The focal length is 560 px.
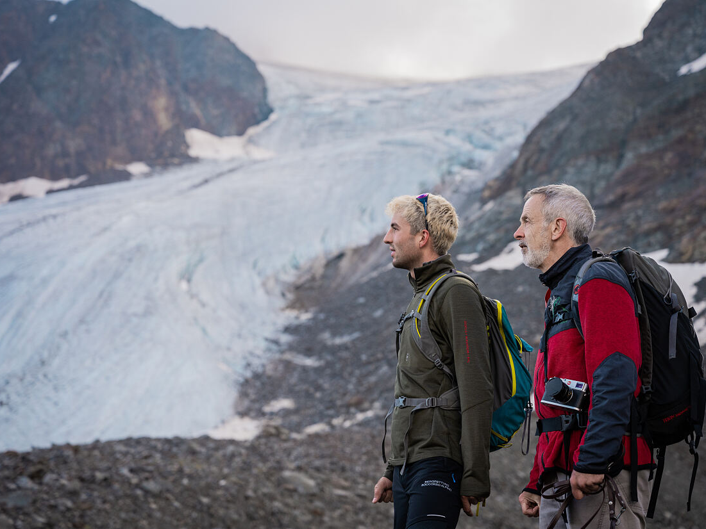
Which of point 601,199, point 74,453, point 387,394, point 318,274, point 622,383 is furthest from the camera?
point 318,274

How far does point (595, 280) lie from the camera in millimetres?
2162

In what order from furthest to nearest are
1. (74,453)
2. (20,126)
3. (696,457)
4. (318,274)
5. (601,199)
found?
(20,126) > (318,274) > (601,199) > (74,453) > (696,457)

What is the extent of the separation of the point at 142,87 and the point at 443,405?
1737 inches

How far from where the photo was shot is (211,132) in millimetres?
43785

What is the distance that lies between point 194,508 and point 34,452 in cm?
266

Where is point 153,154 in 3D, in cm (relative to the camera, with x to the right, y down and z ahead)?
(-1425, -790, 3981)

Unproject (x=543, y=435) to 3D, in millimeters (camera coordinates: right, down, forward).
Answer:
(814, 731, 2419)

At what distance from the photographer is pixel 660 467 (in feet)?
7.52

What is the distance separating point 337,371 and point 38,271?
42.3ft

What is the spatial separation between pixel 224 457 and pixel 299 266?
17077 millimetres

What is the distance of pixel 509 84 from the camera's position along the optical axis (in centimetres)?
4410

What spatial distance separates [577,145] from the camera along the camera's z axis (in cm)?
2212

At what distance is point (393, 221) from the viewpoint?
9.30ft

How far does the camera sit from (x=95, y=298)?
64.3ft

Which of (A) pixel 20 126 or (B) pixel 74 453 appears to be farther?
(A) pixel 20 126

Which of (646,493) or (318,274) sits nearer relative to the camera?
(646,493)

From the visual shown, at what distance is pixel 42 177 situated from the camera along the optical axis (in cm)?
3582

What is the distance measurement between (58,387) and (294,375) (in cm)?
656

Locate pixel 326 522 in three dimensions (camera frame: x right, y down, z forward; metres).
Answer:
(-0.27, 2.62, 5.69)

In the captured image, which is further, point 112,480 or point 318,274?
point 318,274

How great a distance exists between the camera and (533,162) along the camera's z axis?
23673 mm

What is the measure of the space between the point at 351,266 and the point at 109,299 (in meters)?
9.76
